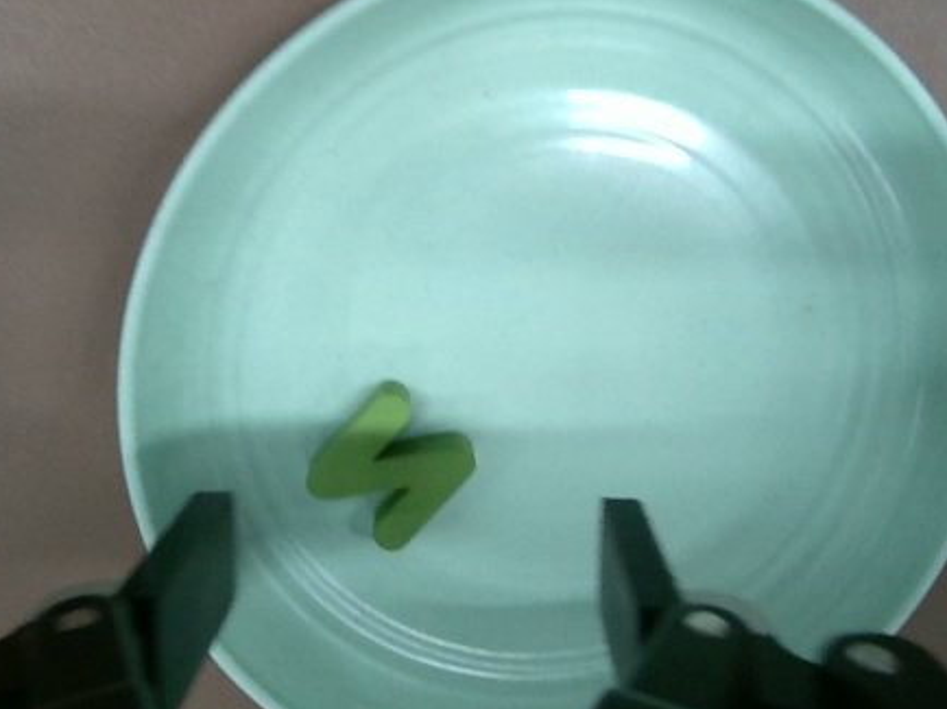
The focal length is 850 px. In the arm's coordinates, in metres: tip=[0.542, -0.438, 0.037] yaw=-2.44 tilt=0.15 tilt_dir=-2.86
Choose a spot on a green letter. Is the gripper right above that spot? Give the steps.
Green letter: at (391, 467)
Going straight down, the gripper lands at: (406, 486)
Error right in the picture ≈ -0.003 m
Error up in the picture ≈ 0.004 m
Picture right, in the arm's axes = (cos(yaw), sin(yaw)) = (cos(-2.44), sin(-2.44)) = (-0.764, -0.645)
Picture up, in the arm's axes = (-sin(yaw), cos(yaw)) = (0.645, -0.764)
Move = error right * picture right + error up * picture up = -0.003 * (-0.764, -0.645) + 0.004 * (0.645, -0.764) = (0.005, -0.001) m
New position = tip + move = (0.542, -0.438) + (0.005, -0.001) = (0.547, -0.439) m
Distance to move = sqrt(0.005^2 + (-0.001)^2) = 0.005 m
Lined up (within 0.02 m)? 0.005 < 0.02, so yes
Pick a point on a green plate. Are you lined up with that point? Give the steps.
Green plate: at (854, 97)
Going straight down, the gripper lands at: (406, 486)
Error right in the picture ≈ 0.102 m
Error up in the picture ≈ 0.087 m
Picture right, in the arm's axes = (cos(yaw), sin(yaw)) = (cos(-2.44), sin(-2.44)) = (-0.764, -0.645)
Picture up, in the arm's axes = (-sin(yaw), cos(yaw)) = (0.645, -0.764)
Move = error right * picture right + error up * picture up = 0.102 * (-0.764, -0.645) + 0.087 * (0.645, -0.764) = (-0.022, -0.132) m
New position = tip + move = (0.542, -0.438) + (-0.022, -0.132) = (0.520, -0.570) m
Distance to move = sqrt((-0.022)^2 + (-0.132)^2) = 0.134 m
Lined up (within 0.02 m)? 0.134 >= 0.02, so no
